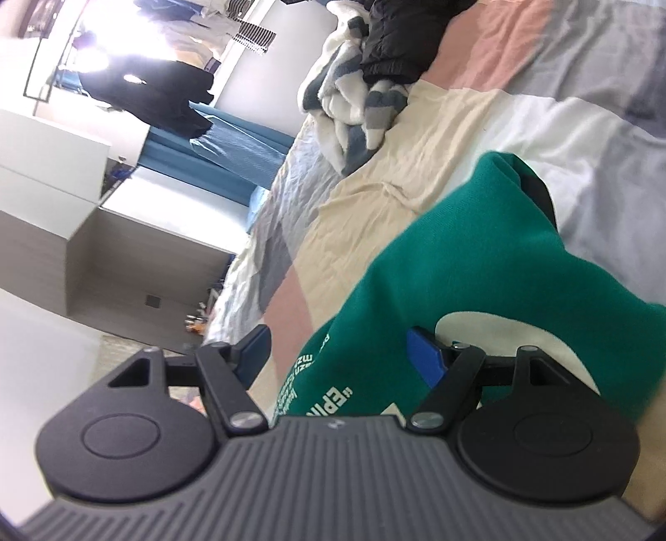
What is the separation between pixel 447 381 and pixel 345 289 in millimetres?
373

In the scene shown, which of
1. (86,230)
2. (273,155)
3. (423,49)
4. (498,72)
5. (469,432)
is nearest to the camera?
(469,432)

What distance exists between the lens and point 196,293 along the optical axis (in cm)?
166.6

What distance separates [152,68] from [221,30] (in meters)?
0.469

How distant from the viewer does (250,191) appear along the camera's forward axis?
2173mm

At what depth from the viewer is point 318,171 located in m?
0.658

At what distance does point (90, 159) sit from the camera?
3.500 feet

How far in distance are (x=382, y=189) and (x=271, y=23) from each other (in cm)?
208.5

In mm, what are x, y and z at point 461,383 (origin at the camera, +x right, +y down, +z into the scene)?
(32, 32, 71)

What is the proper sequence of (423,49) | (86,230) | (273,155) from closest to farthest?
(423,49) < (86,230) < (273,155)

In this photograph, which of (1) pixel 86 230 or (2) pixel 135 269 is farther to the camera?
(2) pixel 135 269

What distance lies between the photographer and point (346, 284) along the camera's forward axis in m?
0.445

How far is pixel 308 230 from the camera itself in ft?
2.043

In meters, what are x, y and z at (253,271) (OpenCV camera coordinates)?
(-0.247, 0.037, 0.873)

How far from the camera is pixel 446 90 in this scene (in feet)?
1.178

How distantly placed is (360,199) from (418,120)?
148 mm

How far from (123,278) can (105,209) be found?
0.429m

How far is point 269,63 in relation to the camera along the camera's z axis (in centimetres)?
185.2

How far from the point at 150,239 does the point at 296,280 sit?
122.8cm

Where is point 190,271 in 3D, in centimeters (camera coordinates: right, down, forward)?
(-83.1, 7.2, 158.9)

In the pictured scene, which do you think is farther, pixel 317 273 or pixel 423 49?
pixel 317 273

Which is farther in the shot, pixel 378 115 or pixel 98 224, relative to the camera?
pixel 98 224

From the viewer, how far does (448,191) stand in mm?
319
